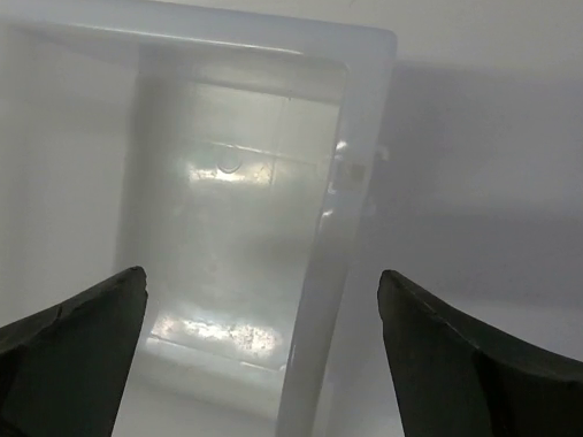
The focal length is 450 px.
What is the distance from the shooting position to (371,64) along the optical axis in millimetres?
108

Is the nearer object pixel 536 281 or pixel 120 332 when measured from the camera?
pixel 120 332

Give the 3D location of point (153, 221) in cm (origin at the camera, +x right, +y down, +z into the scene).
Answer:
(-6.4, 0.1, 20.6)

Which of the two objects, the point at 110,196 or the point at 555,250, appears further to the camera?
the point at 110,196

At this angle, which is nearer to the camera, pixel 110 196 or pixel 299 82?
pixel 299 82

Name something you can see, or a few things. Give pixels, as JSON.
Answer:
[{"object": "tray", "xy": [360, 179]}]

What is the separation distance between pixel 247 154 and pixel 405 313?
103 mm

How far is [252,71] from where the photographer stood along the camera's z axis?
18.3 cm

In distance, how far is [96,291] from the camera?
0.387 feet

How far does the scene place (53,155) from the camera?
0.209m

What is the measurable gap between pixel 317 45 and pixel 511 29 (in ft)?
0.324

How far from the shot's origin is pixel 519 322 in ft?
0.596

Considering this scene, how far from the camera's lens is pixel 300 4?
182 mm

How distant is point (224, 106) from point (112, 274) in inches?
3.80

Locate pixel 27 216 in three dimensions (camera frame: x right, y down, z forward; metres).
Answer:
(-0.131, -0.001, 0.219)

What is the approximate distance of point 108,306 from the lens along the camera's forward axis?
11.9cm

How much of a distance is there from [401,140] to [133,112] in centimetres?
11.8

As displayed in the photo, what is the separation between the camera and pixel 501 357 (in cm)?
7.7
